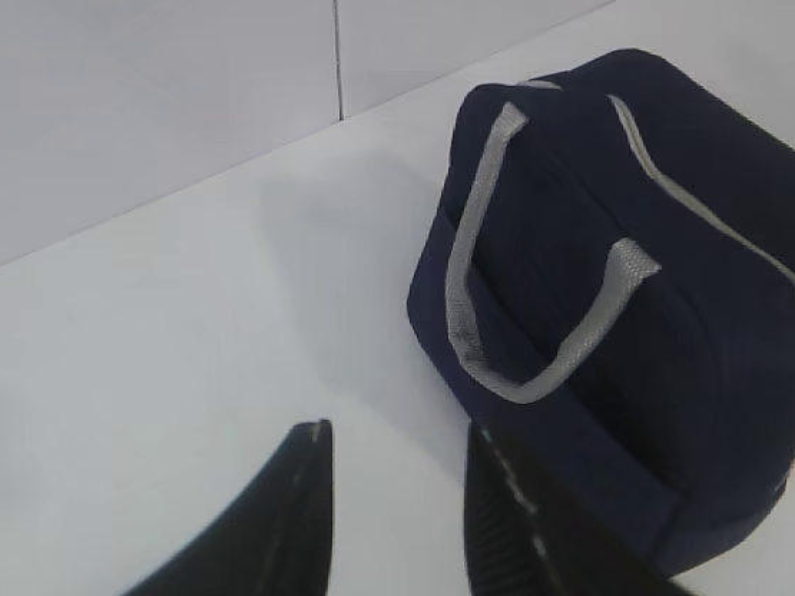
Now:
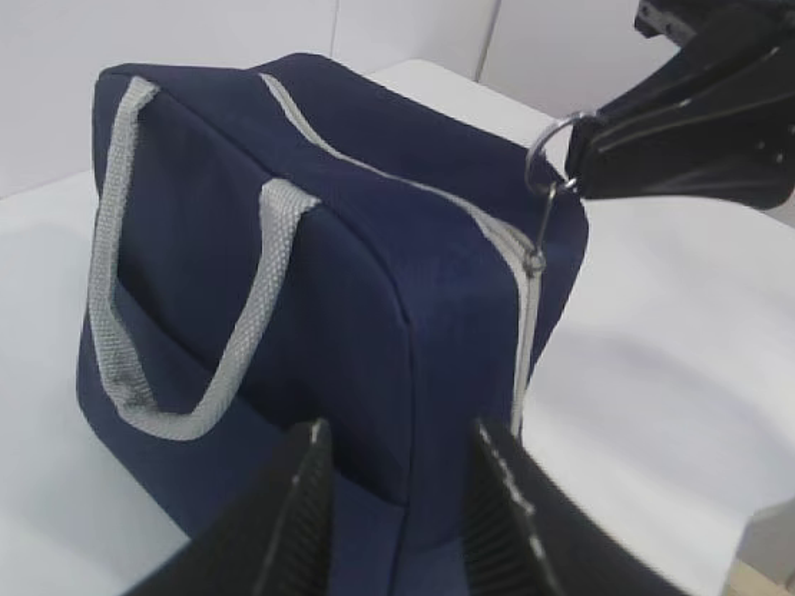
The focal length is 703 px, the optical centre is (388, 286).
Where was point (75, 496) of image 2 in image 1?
[401, 389]
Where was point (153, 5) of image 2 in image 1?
out of view
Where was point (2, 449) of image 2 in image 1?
[351, 343]
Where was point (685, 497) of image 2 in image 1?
out of view
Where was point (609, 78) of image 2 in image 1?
out of view
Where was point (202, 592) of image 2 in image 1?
on the gripper
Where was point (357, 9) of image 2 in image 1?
out of view
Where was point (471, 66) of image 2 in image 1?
out of view
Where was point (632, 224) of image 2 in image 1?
out of view
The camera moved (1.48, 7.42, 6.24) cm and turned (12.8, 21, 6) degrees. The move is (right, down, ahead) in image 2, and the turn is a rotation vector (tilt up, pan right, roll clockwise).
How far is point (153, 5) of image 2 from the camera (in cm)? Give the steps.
Match in image 1: out of view, so can't triangulate
Depth by eye ≈ 58.7 cm
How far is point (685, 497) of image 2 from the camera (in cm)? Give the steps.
Match in image 1: out of view, so can't triangulate
Depth by eye ≈ 48.0 cm
